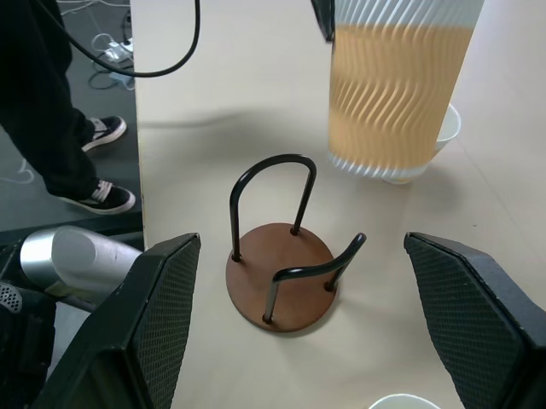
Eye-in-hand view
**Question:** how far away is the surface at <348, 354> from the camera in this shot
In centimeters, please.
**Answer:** 28.5 cm.

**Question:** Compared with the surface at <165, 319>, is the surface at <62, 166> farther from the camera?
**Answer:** Yes.

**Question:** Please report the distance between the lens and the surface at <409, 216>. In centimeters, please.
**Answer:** 36.3 cm.

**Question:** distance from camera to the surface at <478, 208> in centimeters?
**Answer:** 37.7 cm.

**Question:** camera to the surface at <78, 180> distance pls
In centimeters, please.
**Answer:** 106.8 cm.

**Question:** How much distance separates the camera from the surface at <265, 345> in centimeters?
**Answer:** 28.4 cm.

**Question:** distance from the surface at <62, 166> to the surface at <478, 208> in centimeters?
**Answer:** 107.3 cm.

